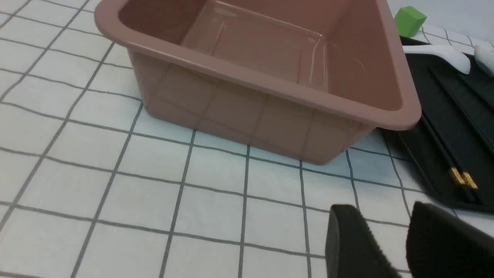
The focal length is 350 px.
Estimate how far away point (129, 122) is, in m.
0.288
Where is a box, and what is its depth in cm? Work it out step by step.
Location: (250, 115)
Opposite edges: (137, 82), (413, 82)
Size in the image = 413 - 137 = 276 px
Real size ~ 21.2 cm
Depth = focal length * real size / size in the image = 350 * 21.2 / 276 = 26.9 cm
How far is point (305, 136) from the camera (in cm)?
27.3
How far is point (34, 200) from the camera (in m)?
0.222
